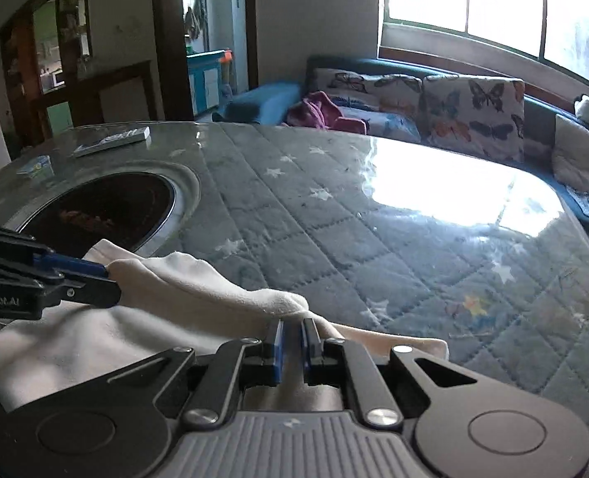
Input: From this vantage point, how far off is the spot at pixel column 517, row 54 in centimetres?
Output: Its depth is about 160.2 centimetres.
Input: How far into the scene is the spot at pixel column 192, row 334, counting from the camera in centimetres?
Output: That's 15.1 centimetres.
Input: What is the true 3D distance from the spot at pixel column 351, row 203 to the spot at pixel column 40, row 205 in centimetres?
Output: About 42.8 centimetres apart.
